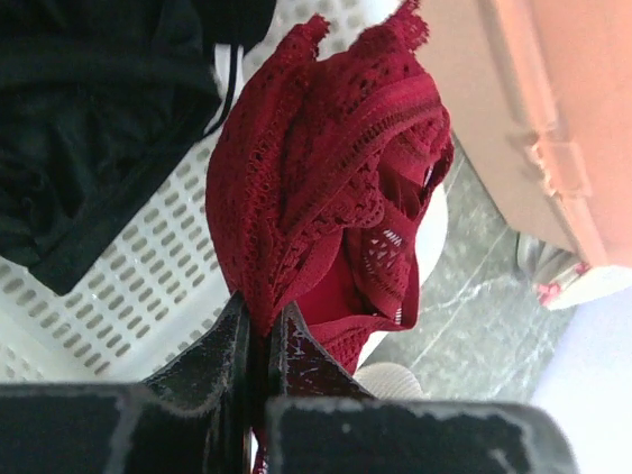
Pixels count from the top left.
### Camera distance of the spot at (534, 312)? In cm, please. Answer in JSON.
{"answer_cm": 75.3}

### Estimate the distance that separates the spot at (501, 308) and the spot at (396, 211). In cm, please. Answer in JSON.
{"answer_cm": 56.4}

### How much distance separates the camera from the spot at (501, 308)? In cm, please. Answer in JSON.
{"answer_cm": 66.4}

